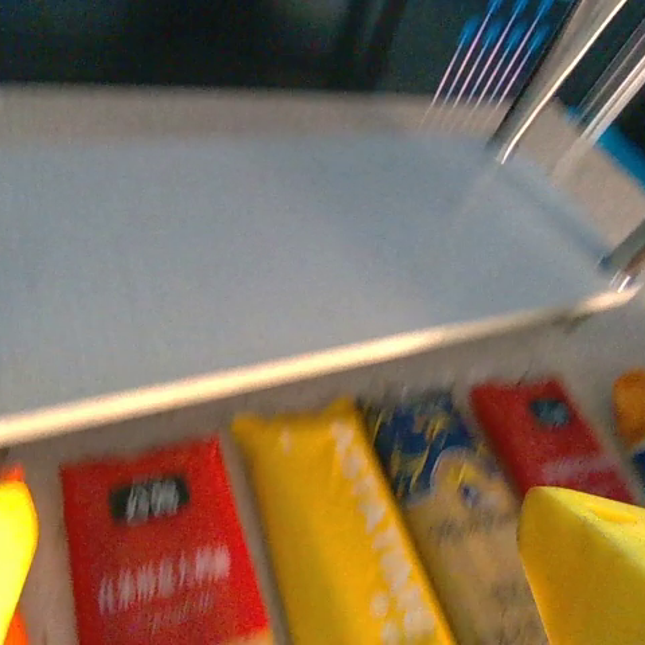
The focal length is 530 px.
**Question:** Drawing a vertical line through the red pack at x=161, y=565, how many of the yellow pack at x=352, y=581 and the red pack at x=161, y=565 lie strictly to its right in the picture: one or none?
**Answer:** one

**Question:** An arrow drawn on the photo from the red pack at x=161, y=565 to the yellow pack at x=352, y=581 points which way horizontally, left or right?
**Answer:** right

